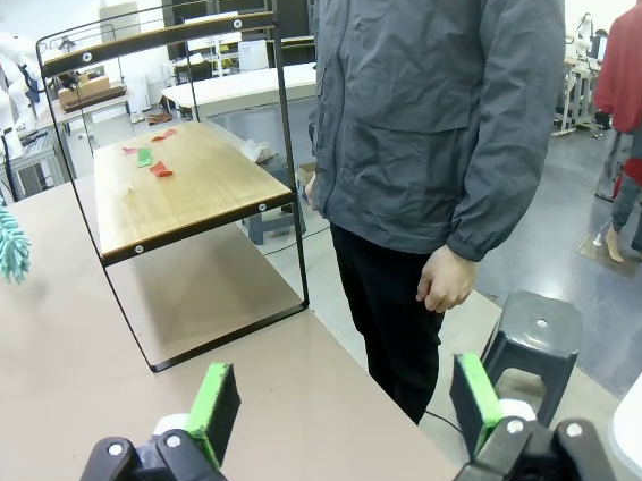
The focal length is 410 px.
I'm wondering how far the surface at (172, 280) is from the surface at (177, 338). Tell me briefly.
=> Straight line: 12.6cm.
the surface at (107, 342) further than 20cm from cam
=> Yes
Could you estimate how much farther the surface at (267, 116) is from the camera than the surface at (177, 338)? Answer in a sentence.
=> The surface at (267, 116) is farther by 271.4cm.
Less than 81cm between the lens and the surface at (320, 456)?
=> Yes
Quick one: depth of the surface at (560, 19)? Answer in a sentence.
=> The depth is 38.2cm.
Could you tell me how far apart the surface at (412, 24) and the surface at (267, 116) really are? Answer in a sentence.
=> It's about 286.7cm.
